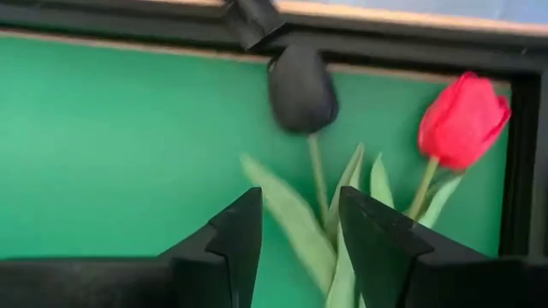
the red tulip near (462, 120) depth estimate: 13.8 cm
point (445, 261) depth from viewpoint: 5.6 cm
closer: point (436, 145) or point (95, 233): point (436, 145)
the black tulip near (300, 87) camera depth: 14.2 cm
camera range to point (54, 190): 17.0 cm
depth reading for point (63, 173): 17.1 cm
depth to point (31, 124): 17.4 cm
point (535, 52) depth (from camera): 14.3 cm
